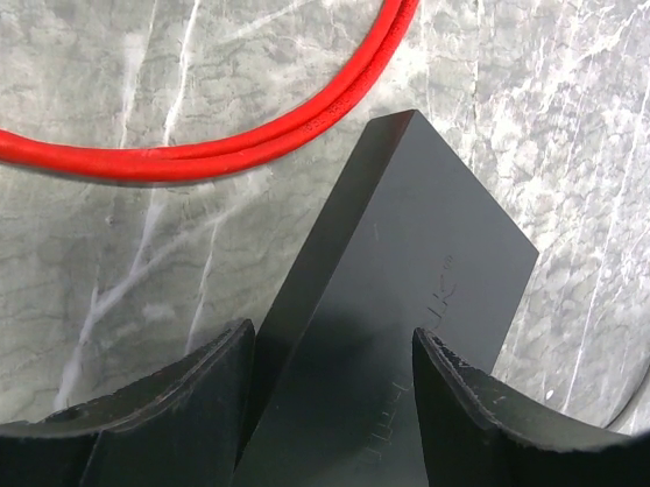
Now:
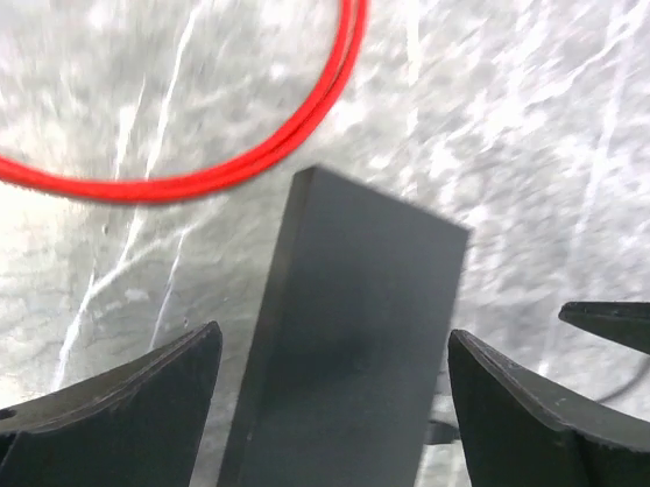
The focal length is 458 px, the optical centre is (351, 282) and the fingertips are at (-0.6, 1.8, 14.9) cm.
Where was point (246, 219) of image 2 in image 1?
[295, 200]
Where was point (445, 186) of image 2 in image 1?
[505, 154]
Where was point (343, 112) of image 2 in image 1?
[405, 57]
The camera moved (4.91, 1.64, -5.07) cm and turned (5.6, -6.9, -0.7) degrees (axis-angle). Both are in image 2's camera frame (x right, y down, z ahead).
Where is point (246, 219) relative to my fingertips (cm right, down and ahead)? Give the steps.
Same point in image 1: (295, 200)
Lens distortion: small
Without the rotation = (295, 200) rotated by (-5.6, 6.9, 0.7) degrees = (352, 246)
Disparity in x = 352 - 246 = 106 px
Pixels from centre = 352 - 351 = 1 px
Depth = (focal length × move right - pixels from centre × move ahead) / disparity = (458 × 4.91 - 1 × (-5.07)) / 106 = (2248.78 - (-5.07)) / 106 = 2253.85 / 106 = 21.3 cm
Right of the camera = (x - centre x) × depth / focal length = (246 - 351) × 21.3 / 458 = -4.9 cm
Down from the camera = (y - centre y) × depth / focal length = (219 - 282) × 21.3 / 458 = -2.9 cm
Offset = (right, down, depth) - fingertips = (-4.9, -2.9, 21.3) - (-0.6, 1.8, 14.9) = (-4.3, -4.7, 6.4) cm
Between the fingers? no
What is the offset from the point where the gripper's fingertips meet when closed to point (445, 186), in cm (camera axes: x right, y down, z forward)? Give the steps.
Same point in image 1: (505, 154)
Lens distortion: small
Without the rotation = (505, 154) rotated by (-5.6, 6.9, 0.7) degrees = (566, 198)
Disparity in x = 566 - 445 = 121 px
Pixels from centre = 566 - 351 = 215 px
Depth = (focal length × move right - pixels from centre × move ahead) / disparity = (458 × 4.91 - 215 × (-5.07)) / 121 = (2248.78 - (-1090.05)) / 121 = 3338.83 / 121 = 27.6 cm
Right of the camera = (x - centre x) × depth / focal length = (445 - 351) × 27.6 / 458 = 5.7 cm
Down from the camera = (y - centre y) × depth / focal length = (186 - 282) × 27.6 / 458 = -5.8 cm
Offset = (right, down, depth) - fingertips = (5.7, -5.8, 27.6) - (-0.6, 1.8, 14.9) = (6.3, -7.6, 12.7) cm
Between the fingers? no
